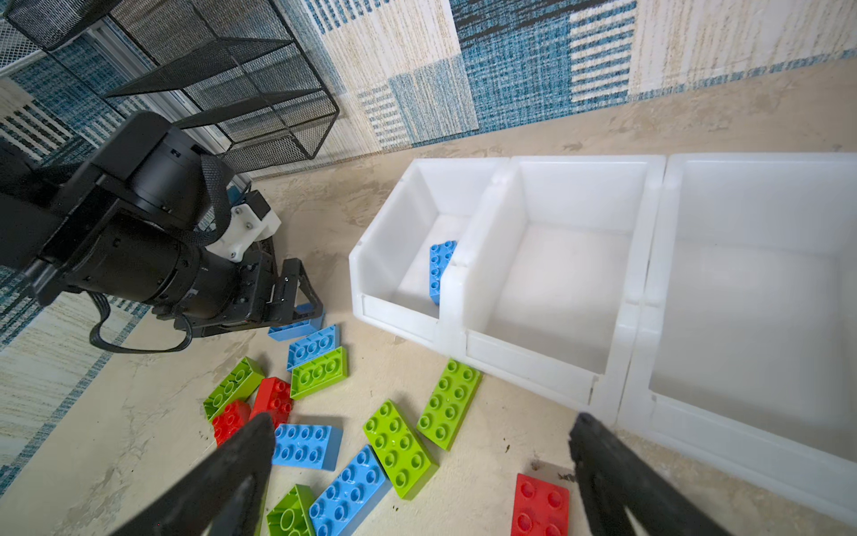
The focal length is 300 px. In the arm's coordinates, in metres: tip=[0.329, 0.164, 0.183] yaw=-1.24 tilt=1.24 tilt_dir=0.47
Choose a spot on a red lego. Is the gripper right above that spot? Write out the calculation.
Red lego: at (540, 516)
Spot straight below the gripper: (512, 503)
Gap right in the picture ≈ 0.018 m
Gap up in the picture ≈ -0.008 m
Picture right, in the arm's axes = (cos(yaw), sin(yaw)) = (cos(-1.24), sin(-1.24)) = (0.325, -0.946)
Picture up, in the arm's axes = (-sin(yaw), cos(yaw)) = (0.946, 0.325)
Move = gap right × picture right + gap up × picture up = 0.018 × (0.325, -0.946) + (-0.008) × (0.946, 0.325) = (-0.002, -0.020) m
Target = tip + move = (0.329, 0.164) + (-0.002, -0.020) = (0.327, 0.144) m
Distance to move = √((-0.002)² + (-0.020)²) = 0.02010 m
Lined up (within 0.02 m)? 0.02010 ≥ 0.02, so no
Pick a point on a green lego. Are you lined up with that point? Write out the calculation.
Green lego: at (409, 464)
Spot straight below the gripper: (512, 503)
Gap right in the picture ≈ -0.069 m
Gap up in the picture ≈ 0.025 m
Picture right, in the arm's axes = (cos(yaw), sin(yaw)) = (cos(-1.24), sin(-1.24)) = (0.325, -0.946)
Picture up, in the arm's axes = (-sin(yaw), cos(yaw)) = (0.946, 0.325)
Move = gap right × picture right + gap up × picture up = -0.069 × (0.325, -0.946) + 0.025 × (0.946, 0.325) = (0.001, 0.073) m
Target = tip + move = (0.329, 0.164) + (0.001, 0.073) = (0.330, 0.237) m
Distance to move = √(0.001² + 0.073²) = 0.073 m
Lined up (within 0.02 m)? 0.073 ≥ 0.02, so no
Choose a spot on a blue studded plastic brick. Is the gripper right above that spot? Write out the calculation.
Blue studded plastic brick: at (361, 484)
Spot straight below the gripper: (512, 503)
Gap right in the picture ≈ -0.111 m
Gap up in the picture ≈ 0.015 m
Picture right, in the arm's axes = (cos(yaw), sin(yaw)) = (cos(-1.24), sin(-1.24)) = (0.325, -0.946)
Picture up, in the arm's axes = (-sin(yaw), cos(yaw)) = (0.946, 0.325)
Move = gap right × picture right + gap up × picture up = -0.111 × (0.325, -0.946) + 0.015 × (0.946, 0.325) = (-0.022, 0.110) m
Target = tip + move = (0.329, 0.164) + (-0.022, 0.110) = (0.307, 0.274) m
Distance to move = √((-0.022)² + 0.110²) = 0.112 m
Lined up (within 0.02 m)? 0.112 ≥ 0.02, so no
